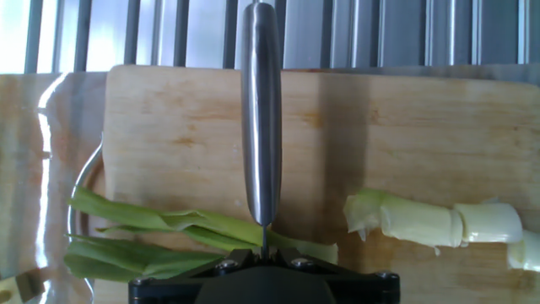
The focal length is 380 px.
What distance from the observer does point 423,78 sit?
0.29 m

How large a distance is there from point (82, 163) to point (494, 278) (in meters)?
0.33

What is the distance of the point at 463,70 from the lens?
314 mm

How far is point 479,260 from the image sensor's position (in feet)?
0.94

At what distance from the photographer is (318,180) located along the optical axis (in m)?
0.29

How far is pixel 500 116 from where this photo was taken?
0.29 meters

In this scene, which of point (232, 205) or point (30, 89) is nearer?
point (232, 205)

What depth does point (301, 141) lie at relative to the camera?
0.951ft

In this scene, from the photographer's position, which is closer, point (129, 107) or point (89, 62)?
point (129, 107)

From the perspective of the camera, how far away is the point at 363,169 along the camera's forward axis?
0.950 feet

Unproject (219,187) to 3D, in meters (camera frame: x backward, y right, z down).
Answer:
(-0.287, -0.040, 0.029)

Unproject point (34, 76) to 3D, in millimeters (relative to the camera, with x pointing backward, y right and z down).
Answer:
(-309, -193, -58)

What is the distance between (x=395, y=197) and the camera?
0.920ft

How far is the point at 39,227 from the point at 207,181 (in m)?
0.14

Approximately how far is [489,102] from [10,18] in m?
0.39

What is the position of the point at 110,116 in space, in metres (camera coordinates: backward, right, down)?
(-0.289, -0.123, -0.024)

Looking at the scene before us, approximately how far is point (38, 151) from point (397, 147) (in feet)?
0.93

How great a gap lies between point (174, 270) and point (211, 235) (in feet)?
0.12

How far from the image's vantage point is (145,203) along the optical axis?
0.29m
